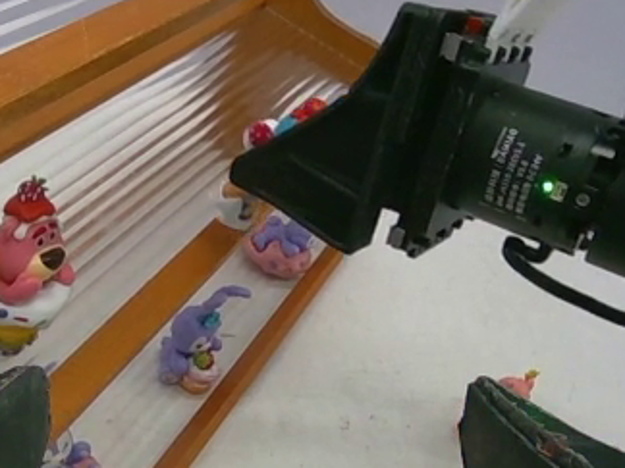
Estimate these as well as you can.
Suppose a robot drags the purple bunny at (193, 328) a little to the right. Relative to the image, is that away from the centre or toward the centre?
toward the centre
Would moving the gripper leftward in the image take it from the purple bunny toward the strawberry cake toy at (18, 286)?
yes
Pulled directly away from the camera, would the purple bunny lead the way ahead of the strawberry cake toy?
yes
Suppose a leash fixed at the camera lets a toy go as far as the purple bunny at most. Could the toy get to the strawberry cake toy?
yes
